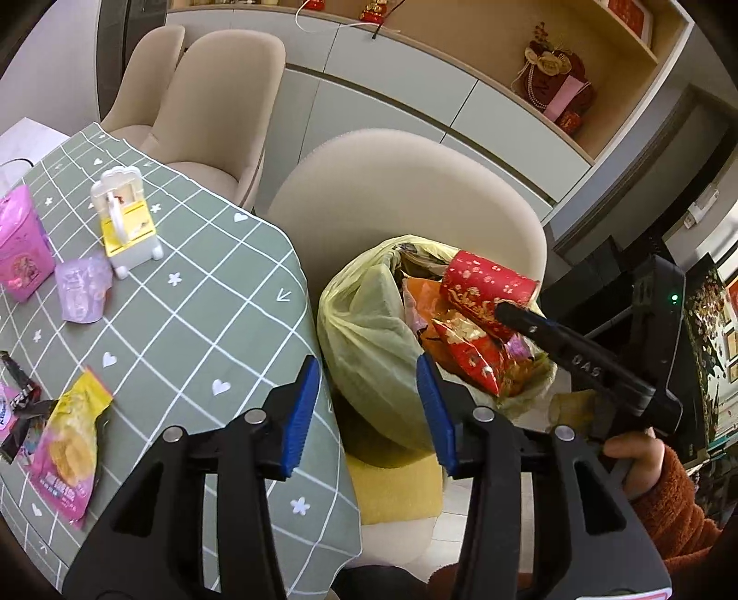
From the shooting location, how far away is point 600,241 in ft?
6.445

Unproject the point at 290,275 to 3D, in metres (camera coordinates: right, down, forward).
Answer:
(-0.072, -0.018, 0.264)

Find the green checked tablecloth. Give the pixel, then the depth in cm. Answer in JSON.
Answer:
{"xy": [185, 300], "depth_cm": 21.2}

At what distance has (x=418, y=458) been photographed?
14.05 inches

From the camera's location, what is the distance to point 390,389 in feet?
0.696

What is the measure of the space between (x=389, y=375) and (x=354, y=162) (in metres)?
0.204

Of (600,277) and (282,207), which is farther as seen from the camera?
(600,277)

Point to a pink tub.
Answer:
[21,245]

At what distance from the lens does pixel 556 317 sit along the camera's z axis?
1524 mm

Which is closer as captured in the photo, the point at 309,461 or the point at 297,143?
the point at 309,461

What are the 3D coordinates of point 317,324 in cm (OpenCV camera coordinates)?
(-4.8, 2.9, 27.0)

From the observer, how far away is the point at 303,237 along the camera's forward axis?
0.969 ft

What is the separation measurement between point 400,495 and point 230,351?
375mm

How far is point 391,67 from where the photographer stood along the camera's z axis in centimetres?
59.7

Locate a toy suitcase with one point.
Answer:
(125,222)

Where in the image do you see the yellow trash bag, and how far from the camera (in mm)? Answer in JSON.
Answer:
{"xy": [369, 333], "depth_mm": 223}

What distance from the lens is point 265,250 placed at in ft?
0.873

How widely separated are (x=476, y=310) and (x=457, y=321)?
2.0cm

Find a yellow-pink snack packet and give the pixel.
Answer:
[69, 443]

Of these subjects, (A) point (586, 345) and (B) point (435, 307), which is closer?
(A) point (586, 345)

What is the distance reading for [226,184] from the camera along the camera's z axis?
0.741 meters

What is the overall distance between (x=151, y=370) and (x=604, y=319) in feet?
6.758
